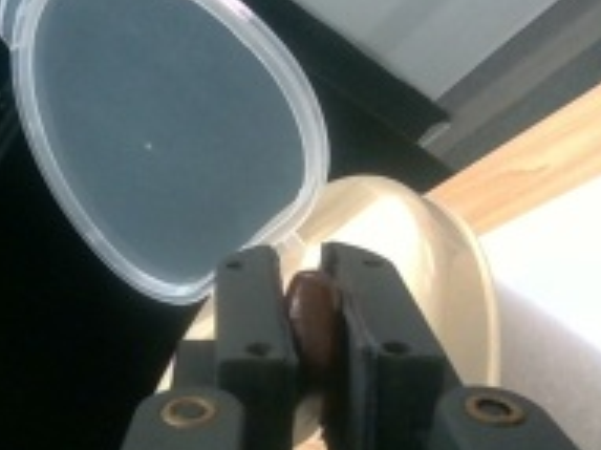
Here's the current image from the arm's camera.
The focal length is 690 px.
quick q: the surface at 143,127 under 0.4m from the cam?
Yes

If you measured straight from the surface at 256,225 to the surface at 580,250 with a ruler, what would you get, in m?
approx 0.184m

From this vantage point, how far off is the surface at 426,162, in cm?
Approximately 209.5cm.

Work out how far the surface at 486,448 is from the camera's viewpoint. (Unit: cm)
6.5cm from the camera.

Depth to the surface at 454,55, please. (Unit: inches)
The surface at 454,55 sits about 79.4in away.

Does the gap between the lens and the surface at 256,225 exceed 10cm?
Yes

